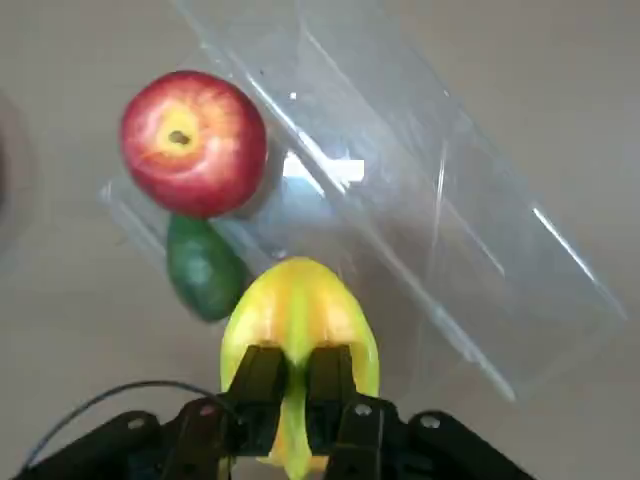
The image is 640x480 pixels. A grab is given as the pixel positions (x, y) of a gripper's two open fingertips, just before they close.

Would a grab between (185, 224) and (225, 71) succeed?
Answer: Yes

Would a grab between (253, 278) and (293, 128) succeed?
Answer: No

